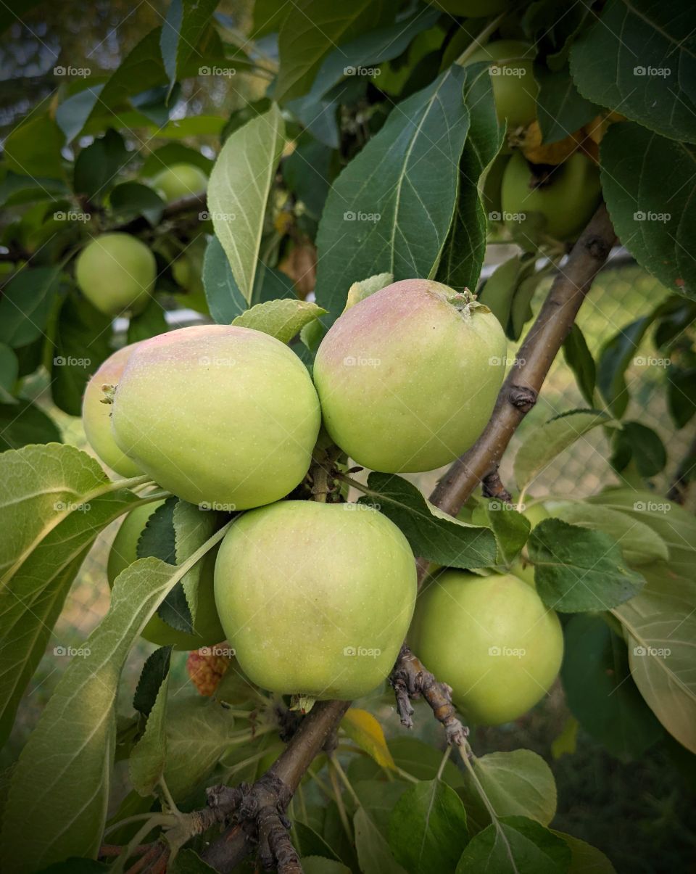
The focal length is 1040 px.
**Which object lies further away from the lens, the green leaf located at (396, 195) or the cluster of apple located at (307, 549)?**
The green leaf

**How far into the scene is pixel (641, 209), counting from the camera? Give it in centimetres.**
37.3 centimetres

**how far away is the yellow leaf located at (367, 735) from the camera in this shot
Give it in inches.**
15.7 inches

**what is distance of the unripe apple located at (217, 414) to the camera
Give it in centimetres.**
30.0 centimetres

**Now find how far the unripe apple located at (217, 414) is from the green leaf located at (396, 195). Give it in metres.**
0.119 metres

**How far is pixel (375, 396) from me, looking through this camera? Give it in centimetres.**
30.7 centimetres

